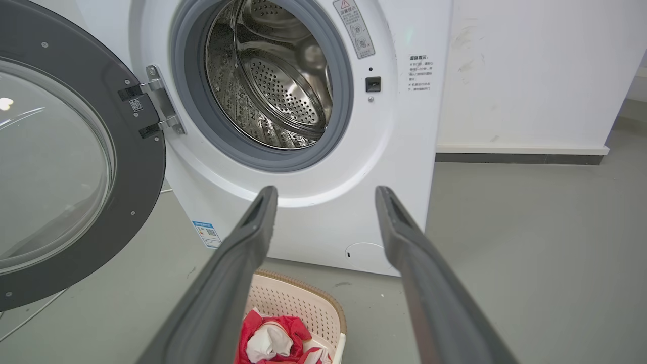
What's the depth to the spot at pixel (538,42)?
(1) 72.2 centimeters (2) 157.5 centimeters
1
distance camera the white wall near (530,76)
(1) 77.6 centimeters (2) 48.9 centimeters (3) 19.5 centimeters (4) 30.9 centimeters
1
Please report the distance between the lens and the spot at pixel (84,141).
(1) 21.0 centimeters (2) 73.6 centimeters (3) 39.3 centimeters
3
